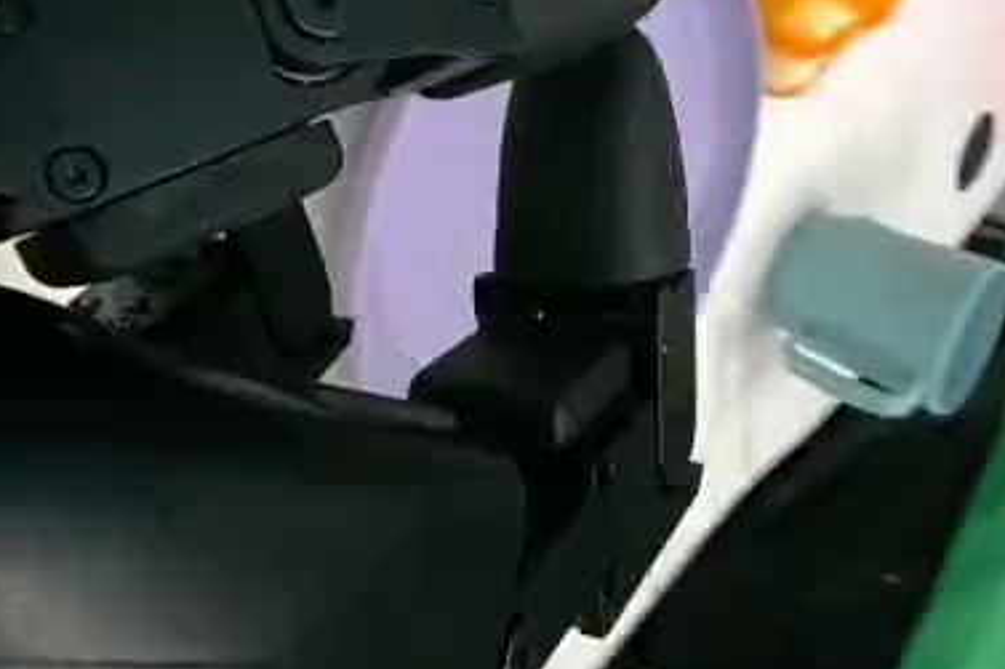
Operator: Let me know whether the teal mug exceeds 2.3 inches in width. Answer in JSON.
Robot: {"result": true}
Operator: Can you tell how far the teal mug is from the camera, in inches? Roughly is fine. Answer in JSON.
Robot: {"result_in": 19}
